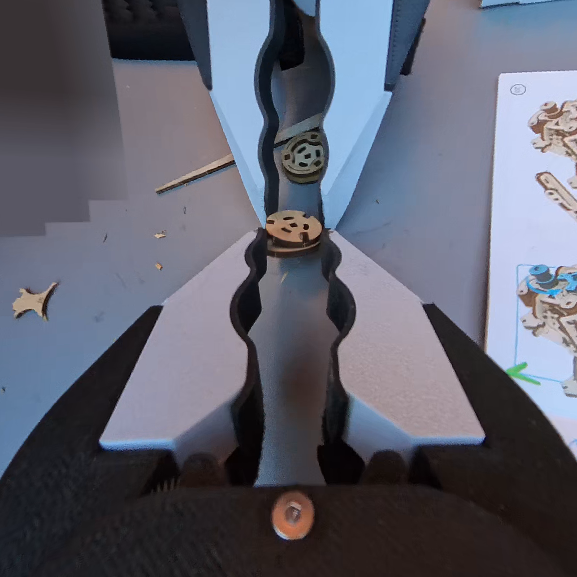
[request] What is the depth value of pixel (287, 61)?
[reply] The camera is 0.204 meters from pixel (287, 61).
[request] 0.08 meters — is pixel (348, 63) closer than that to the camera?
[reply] no
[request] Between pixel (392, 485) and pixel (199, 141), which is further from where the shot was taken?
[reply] That's pixel (199, 141).
